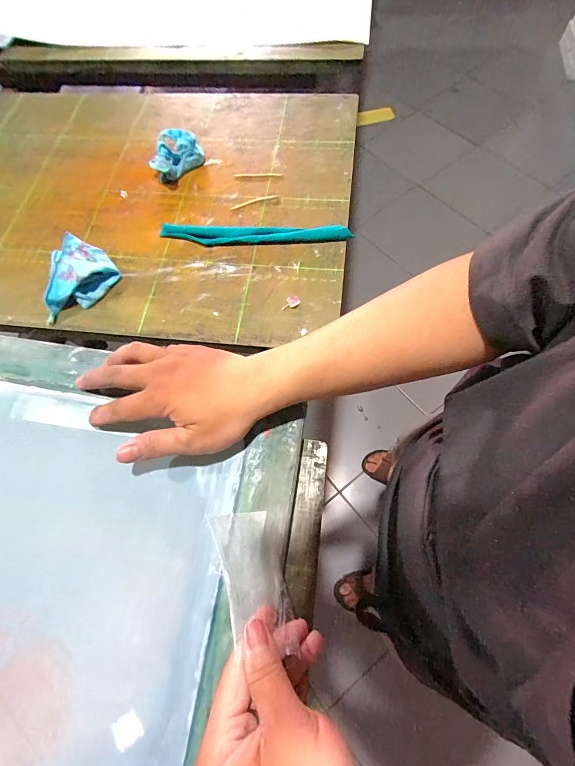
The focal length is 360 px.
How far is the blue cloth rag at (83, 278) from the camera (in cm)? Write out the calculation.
Edge pixels: (69, 233), (49, 323)
Real size ≈ 9.7 cm
Apparent size = √((69 - 49)² + (323 - 233)²) = 92 px
Distance = focal length · real size / apparent size = 360 · 9.7 / 92 = 38.0 cm
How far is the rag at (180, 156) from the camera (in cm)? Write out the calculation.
Edge pixels: (150, 167), (195, 136)
Real size ≈ 6.7 cm
Apparent size = √((195 - 150)² + (167 - 136)²) = 55 px
Distance = focal length · real size / apparent size = 360 · 6.7 / 55 = 43.9 cm
